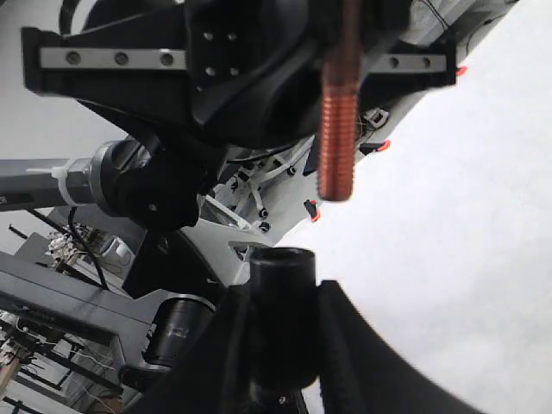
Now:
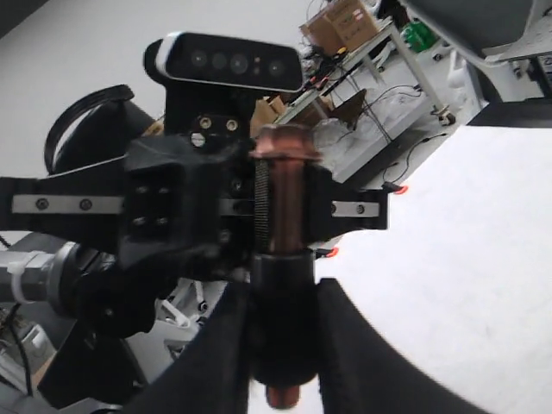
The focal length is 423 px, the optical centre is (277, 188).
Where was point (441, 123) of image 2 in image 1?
[505, 1]
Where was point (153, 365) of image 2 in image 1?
[222, 265]
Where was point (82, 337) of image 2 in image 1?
[154, 244]
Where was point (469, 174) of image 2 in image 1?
[539, 43]
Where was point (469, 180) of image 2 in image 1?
[539, 50]
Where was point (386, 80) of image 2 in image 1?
out of view
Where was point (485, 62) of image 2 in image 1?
out of view
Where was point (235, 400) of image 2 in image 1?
on the gripper
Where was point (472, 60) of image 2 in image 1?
out of view
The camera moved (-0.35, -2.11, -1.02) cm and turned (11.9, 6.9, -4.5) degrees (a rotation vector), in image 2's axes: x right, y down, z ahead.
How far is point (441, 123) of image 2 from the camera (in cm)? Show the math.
In image 1: (505, 1)
Lens distortion: small
Without the rotation = (505, 1) rotated by (-11.9, -6.9, 4.5) degrees = (441, 120)
Parallax in y = 120 - 123 = -3 px, too small to triangulate
Depth ≈ 262.3 cm
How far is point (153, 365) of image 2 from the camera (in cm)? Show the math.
In image 1: (222, 265)
Lens distortion: small
Without the rotation = (222, 265) rotated by (-11.9, -6.9, 4.5) degrees = (154, 357)
Parallax in y = 357 - 365 = -8 px, too small to triangulate
Depth ≈ 94.5 cm
